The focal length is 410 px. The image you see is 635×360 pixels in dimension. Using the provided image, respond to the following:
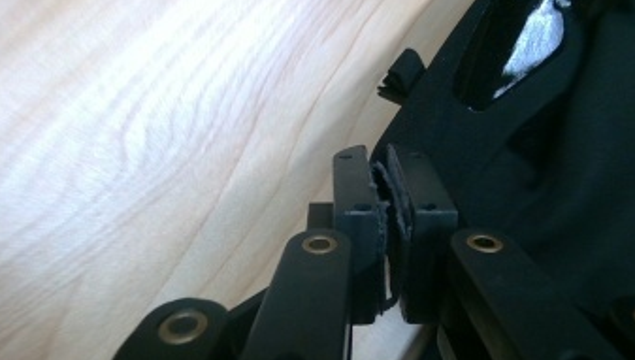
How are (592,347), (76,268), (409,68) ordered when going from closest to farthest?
(592,347) < (76,268) < (409,68)

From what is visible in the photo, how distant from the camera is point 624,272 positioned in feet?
0.444

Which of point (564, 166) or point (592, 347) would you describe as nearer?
point (592, 347)

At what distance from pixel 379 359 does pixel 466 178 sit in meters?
0.069

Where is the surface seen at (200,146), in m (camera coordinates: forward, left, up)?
(0.147, 0.040, 0.012)

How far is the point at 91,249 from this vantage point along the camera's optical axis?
0.136 meters

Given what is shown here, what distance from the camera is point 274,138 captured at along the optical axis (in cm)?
15.0

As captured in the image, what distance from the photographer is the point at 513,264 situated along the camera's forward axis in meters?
0.066

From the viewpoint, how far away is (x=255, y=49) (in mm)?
156

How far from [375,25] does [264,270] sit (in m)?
0.104

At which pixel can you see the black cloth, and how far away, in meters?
(553, 151), 0.149 meters

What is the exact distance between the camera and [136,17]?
0.153 metres

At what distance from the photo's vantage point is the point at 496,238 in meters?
0.074

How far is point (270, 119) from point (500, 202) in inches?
3.43

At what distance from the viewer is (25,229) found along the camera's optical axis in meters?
0.136

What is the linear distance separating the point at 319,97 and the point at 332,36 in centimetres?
2.6

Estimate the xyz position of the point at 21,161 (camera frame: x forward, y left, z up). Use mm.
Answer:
(139, 95, 6)

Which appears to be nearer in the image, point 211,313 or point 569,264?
point 211,313
